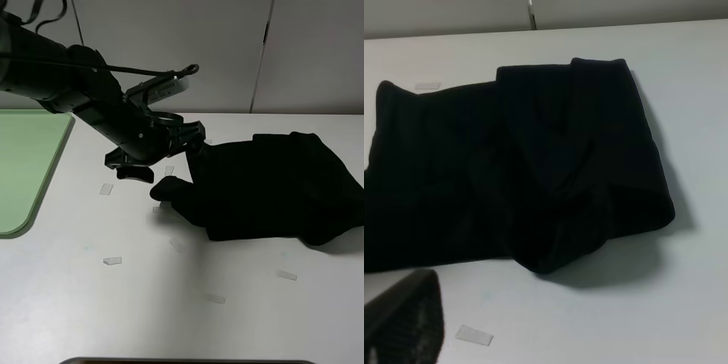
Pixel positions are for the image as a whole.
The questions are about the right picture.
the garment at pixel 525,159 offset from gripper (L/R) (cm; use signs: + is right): -7
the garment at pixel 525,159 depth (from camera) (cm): 46
